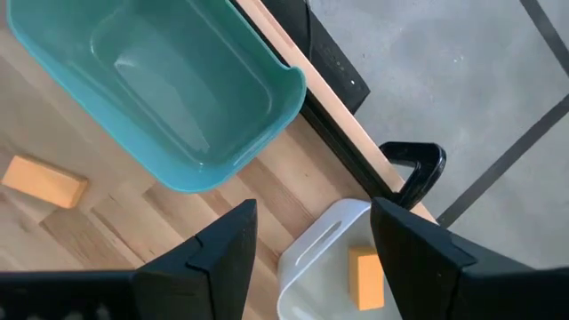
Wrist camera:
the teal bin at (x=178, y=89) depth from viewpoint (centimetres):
29.7
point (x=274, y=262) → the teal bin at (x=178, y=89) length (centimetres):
21.7
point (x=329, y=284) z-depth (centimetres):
34.6
